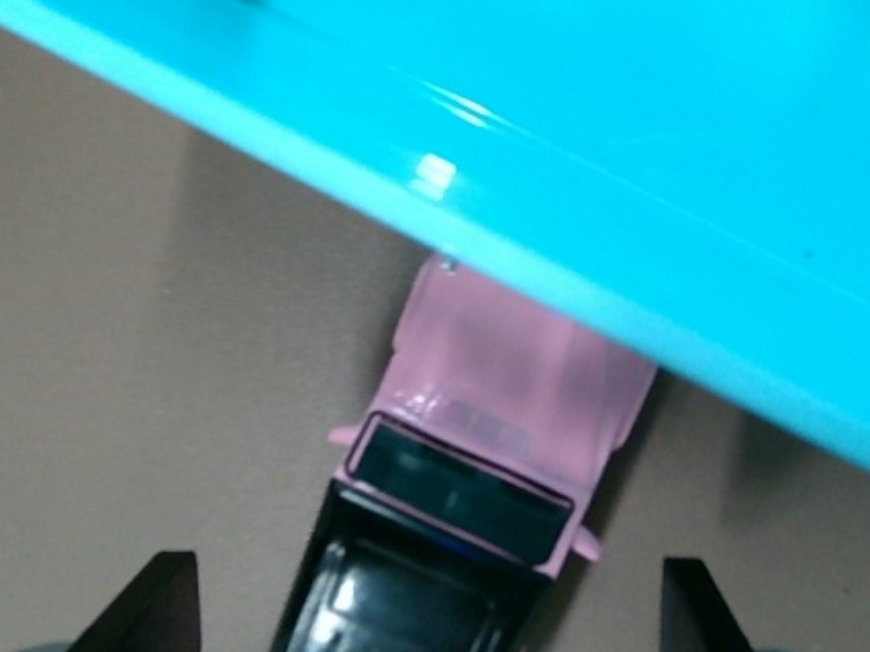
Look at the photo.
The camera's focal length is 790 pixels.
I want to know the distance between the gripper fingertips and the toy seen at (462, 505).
1.0 inches
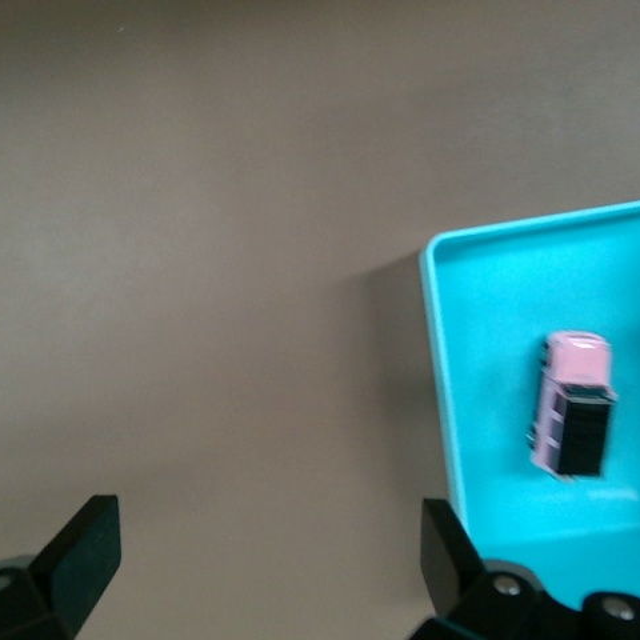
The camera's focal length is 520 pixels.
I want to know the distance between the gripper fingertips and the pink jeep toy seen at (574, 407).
14.0 inches
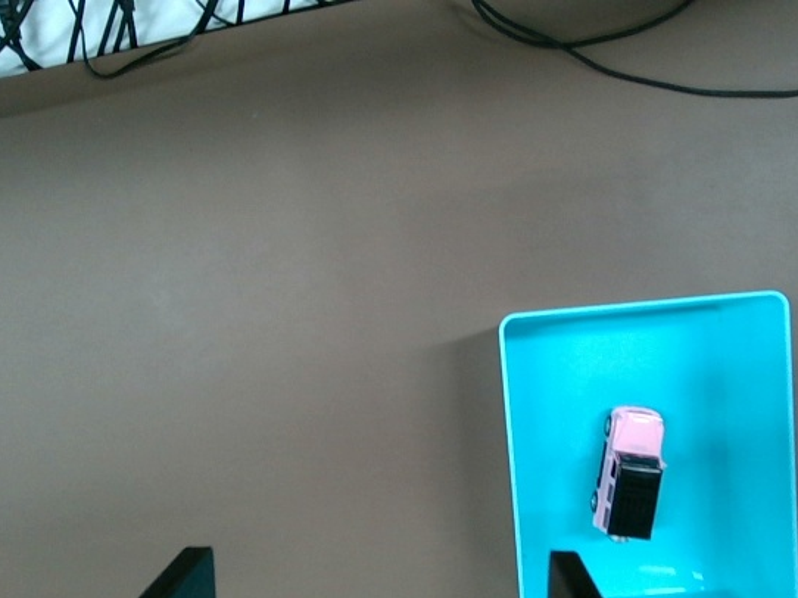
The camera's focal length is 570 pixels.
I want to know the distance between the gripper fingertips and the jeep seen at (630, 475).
16.8 inches
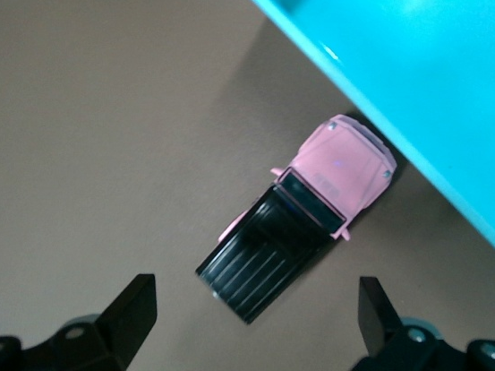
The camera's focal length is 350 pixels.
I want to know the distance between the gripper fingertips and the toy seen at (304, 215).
1.6 inches
